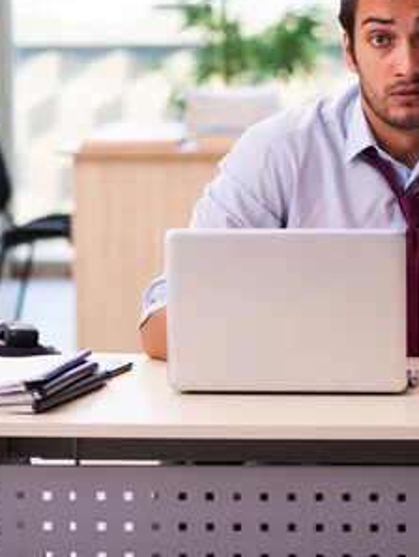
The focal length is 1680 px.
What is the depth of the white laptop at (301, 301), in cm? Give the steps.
Opposite edges: (166, 311), (405, 311)
Real size ≈ 34.4 cm
Size in pixels = 405 - 166 = 239 px
Depth = focal length × real size / size in pixels = 1680 × 34.4 / 239 = 241.8 cm
